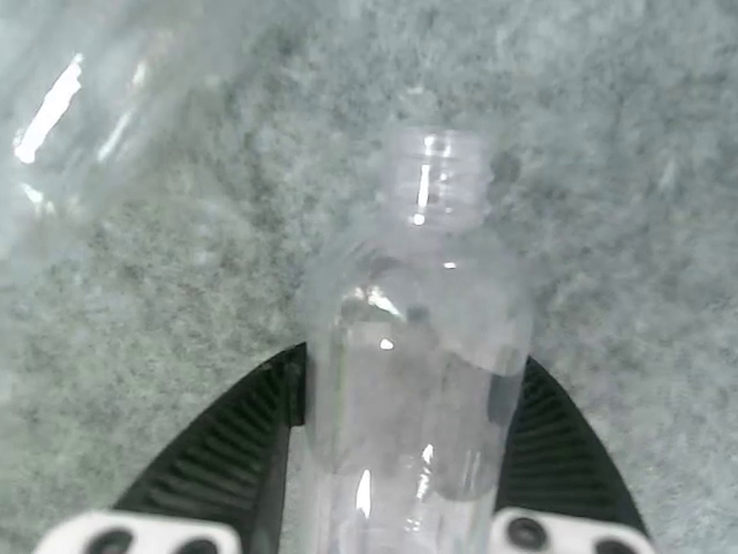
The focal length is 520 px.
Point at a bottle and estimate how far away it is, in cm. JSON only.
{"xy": [419, 312], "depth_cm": 12.4}
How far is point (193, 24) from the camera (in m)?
0.106
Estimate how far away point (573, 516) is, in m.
0.081
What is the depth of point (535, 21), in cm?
10.7
